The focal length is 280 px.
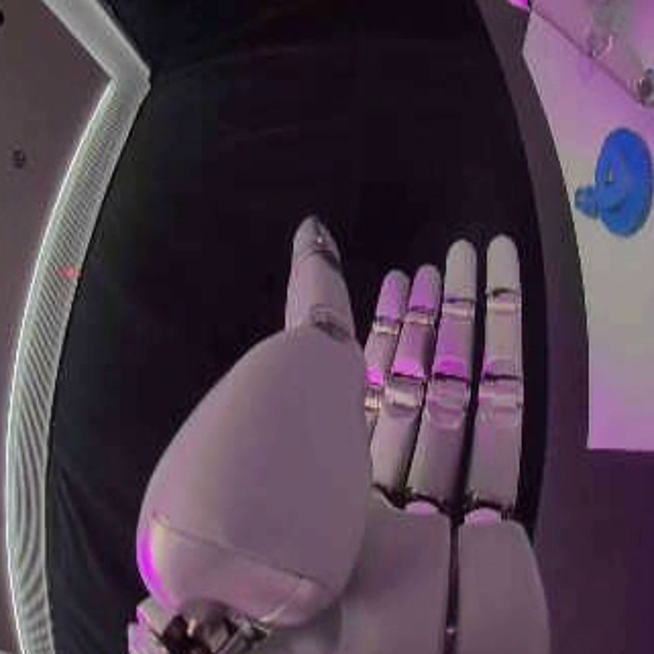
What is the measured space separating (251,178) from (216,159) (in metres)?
0.188

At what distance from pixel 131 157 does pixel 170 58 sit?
1.918 ft

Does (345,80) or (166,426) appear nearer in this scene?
(166,426)

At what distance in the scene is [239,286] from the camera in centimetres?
69.9

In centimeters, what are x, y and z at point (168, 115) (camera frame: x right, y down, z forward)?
(-73.9, -81.3, 103.9)

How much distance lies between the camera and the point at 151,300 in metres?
0.763

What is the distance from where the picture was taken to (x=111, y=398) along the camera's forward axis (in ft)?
2.348

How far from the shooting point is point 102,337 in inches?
31.06

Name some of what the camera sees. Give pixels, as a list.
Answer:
- toothed disc [624, 178]

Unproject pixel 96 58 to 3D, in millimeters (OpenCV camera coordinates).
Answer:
(-1203, -1169, 884)

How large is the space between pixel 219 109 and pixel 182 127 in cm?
18.8

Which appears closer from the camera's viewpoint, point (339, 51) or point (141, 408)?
point (141, 408)

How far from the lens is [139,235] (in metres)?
0.859

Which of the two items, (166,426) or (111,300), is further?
(111,300)

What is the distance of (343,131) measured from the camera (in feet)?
2.488

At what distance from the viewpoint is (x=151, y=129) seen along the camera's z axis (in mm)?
1044

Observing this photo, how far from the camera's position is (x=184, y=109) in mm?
1012

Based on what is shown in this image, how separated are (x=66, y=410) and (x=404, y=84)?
1531 mm
